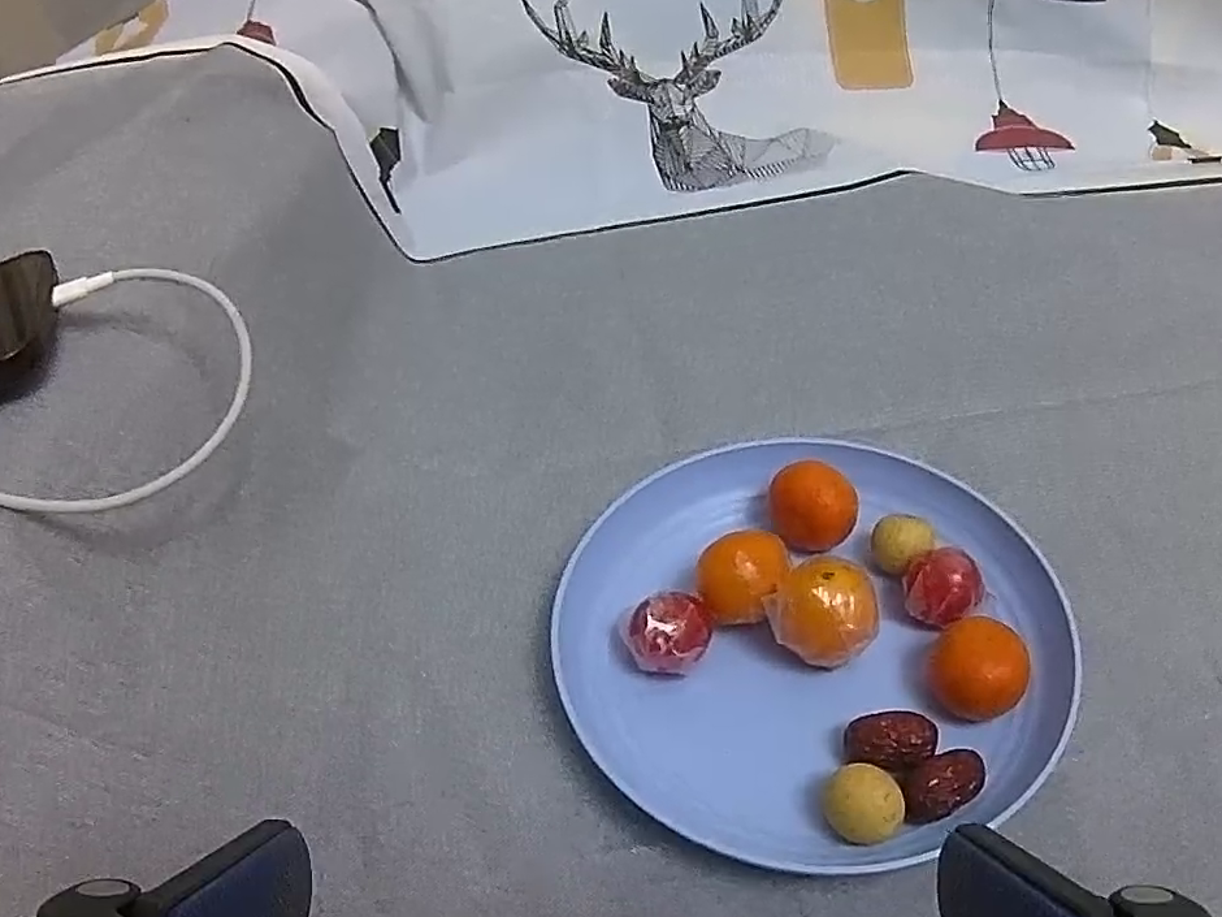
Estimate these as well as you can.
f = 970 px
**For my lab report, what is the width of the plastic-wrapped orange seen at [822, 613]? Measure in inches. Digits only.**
1.6

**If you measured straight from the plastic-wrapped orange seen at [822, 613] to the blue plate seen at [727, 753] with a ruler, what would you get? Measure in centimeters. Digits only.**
6.1

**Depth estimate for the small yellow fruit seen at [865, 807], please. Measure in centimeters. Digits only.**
30.6

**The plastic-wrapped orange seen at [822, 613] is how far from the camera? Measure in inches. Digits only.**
13.4

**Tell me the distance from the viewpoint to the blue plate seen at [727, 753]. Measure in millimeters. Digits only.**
342

